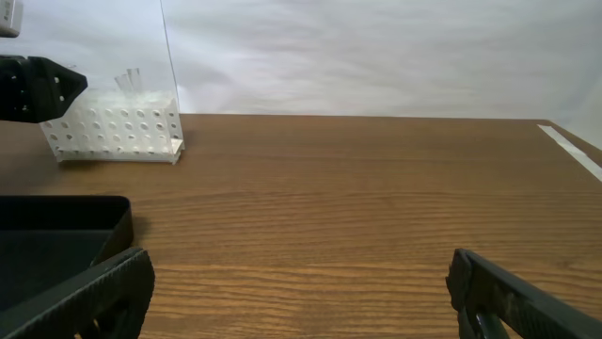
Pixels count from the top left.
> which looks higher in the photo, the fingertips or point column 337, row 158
point column 337, row 158
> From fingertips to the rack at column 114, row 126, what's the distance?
around 0.436 metres
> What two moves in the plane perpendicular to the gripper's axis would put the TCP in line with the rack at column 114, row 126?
0.269 metres to the left, then 0.075 metres down
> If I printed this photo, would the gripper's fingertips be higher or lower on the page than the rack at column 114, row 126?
lower
